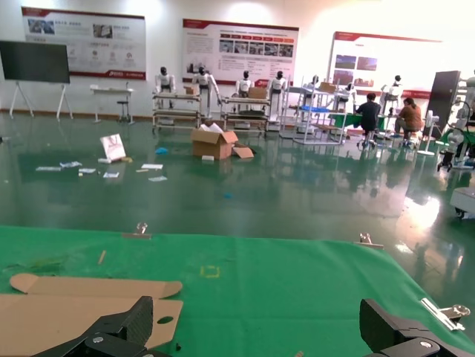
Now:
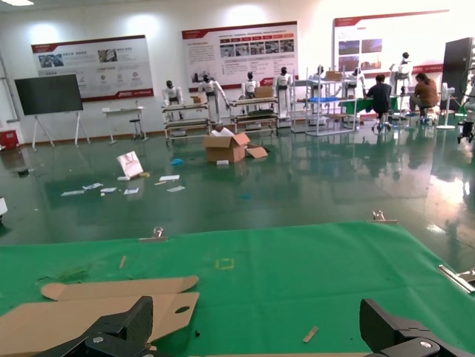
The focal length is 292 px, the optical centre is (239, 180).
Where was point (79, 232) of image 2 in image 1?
[50, 211]
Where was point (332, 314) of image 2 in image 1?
[317, 338]
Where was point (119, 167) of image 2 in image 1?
[101, 149]
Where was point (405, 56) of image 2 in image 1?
[397, 79]
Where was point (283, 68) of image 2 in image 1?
[280, 72]
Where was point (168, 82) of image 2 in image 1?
[163, 68]
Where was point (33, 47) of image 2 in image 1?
[23, 9]
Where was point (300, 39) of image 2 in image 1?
[299, 46]
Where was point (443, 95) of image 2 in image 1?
[427, 122]
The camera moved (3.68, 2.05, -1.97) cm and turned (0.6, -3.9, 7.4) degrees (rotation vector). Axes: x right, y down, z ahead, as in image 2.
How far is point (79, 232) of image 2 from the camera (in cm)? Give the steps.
Same point in image 1: (50, 211)
Lens distortion: small
Corrected for the turn = (50, 211) rotated by (-0.6, 3.9, -7.4) degrees = (82, 235)
Disparity in x = 82 − 79 = 3 px, too small to triangulate
Depth ≈ 263.3 cm
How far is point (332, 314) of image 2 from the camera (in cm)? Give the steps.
Same point in image 1: (317, 338)
Lens distortion: small
Corrected for the turn = (317, 338) rotated by (-0.6, 3.9, -7.4) degrees = (360, 333)
Disparity in x = 360 − 332 = 28 px
Pixels from centre = 360 − 239 = 121 px
Depth = (focal length × move right − pixels from centre × move ahead) ÷ disparity = (292 × 3.68 − 121 × (-1.97)) ÷ 28 = (1074.56 − (-238.37)) ÷ 28 = 1312.93 ÷ 28 = 46.9 cm
